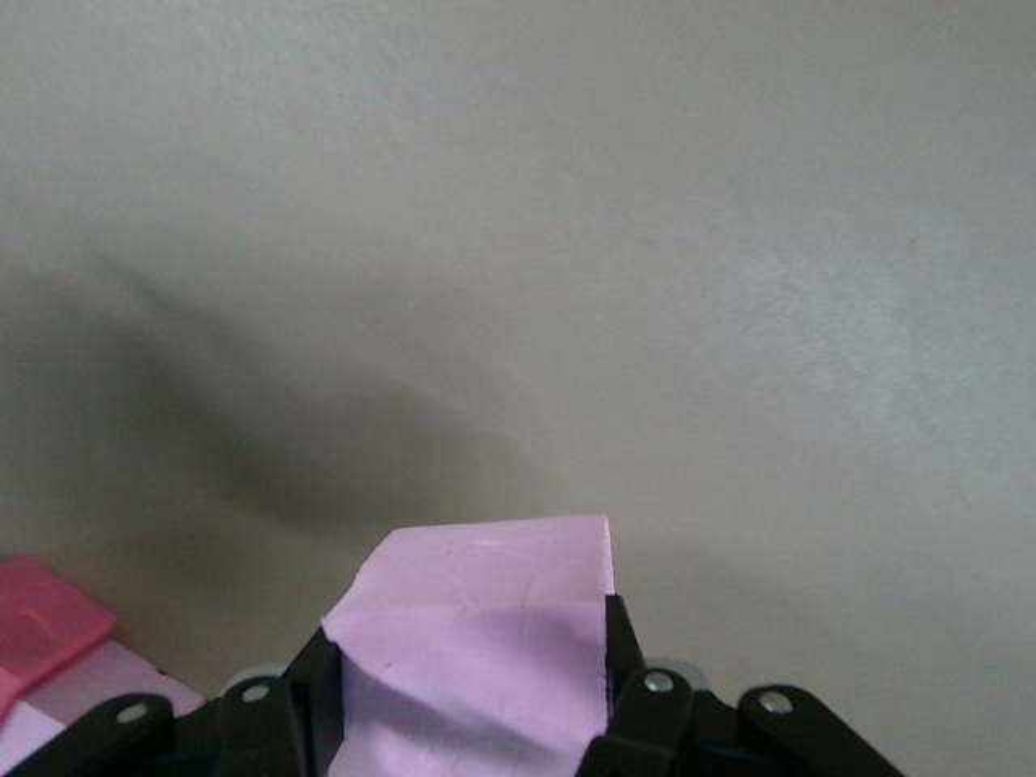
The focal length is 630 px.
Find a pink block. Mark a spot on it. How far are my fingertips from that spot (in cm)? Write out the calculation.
Where the fingertips would meet: pixel (480, 619), depth: about 16.4 cm
Pink block: pixel (465, 627), depth: about 12.4 cm
Ahead = object depth - fingertip depth = 12.4 - 16.4 = -4.0 cm
Right of the fingertips: about 0.0 cm
Down from the fingertips: about -1.3 cm
Total distance = sqrt(ahead^2 + right^2 + down^2) = sqrt((-4.0)^2 + 0.0^2 + (-1.3)^2) = 4.2 cm
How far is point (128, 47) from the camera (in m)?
0.282
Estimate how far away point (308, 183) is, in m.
0.284
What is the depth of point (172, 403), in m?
0.306
